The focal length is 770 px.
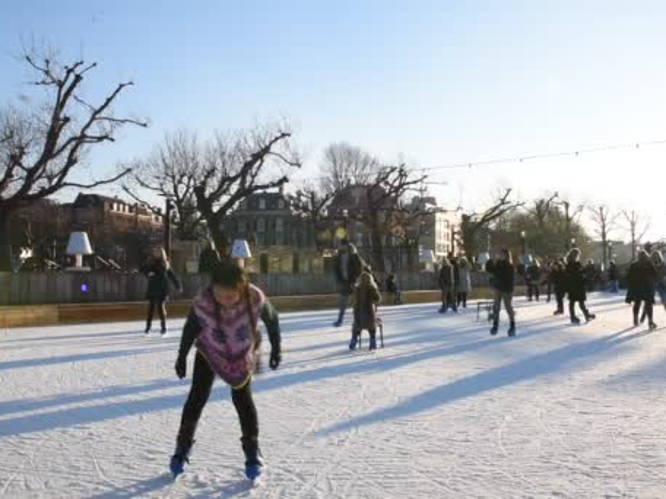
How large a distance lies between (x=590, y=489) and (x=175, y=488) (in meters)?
2.19

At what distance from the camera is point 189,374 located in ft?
28.5

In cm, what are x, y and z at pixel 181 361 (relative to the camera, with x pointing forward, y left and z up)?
(436, 86, -64)

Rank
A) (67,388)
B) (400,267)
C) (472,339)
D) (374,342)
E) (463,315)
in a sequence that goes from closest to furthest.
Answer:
(67,388)
(374,342)
(472,339)
(463,315)
(400,267)

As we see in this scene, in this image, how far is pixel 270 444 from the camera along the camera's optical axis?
520cm

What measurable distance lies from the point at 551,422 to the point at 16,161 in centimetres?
2007

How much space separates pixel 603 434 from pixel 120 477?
11.0 feet

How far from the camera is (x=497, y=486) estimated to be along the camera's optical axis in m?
4.19

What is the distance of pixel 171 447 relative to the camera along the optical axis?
5074 millimetres

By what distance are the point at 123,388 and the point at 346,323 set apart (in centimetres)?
937

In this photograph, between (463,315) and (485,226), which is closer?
(463,315)

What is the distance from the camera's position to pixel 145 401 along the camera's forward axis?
6824mm

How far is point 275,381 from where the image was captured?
806 cm

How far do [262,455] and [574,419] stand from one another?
268cm

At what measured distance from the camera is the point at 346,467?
4578 millimetres

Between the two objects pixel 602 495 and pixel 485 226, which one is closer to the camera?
pixel 602 495

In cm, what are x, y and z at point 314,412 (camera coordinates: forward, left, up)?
(638, 15, -135)

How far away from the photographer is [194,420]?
4.35 m

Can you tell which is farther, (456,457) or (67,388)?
(67,388)

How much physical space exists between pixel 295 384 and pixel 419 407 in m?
1.67

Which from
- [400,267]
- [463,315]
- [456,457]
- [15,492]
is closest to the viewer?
[15,492]

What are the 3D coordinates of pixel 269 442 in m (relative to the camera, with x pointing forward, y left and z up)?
(5.24, 0.43, -1.32)

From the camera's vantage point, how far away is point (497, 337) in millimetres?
13378
